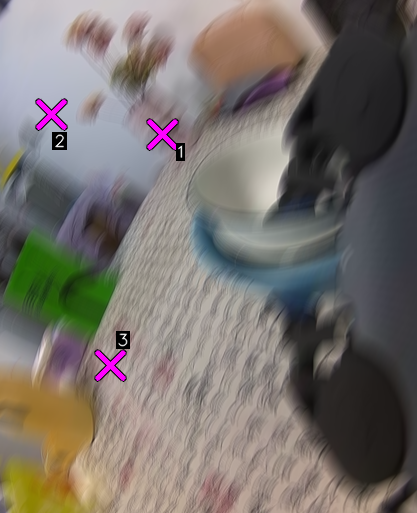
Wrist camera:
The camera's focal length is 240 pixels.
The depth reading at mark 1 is 680 millimeters.
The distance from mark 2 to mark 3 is 1915 millimeters.
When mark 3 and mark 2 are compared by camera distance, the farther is mark 2.
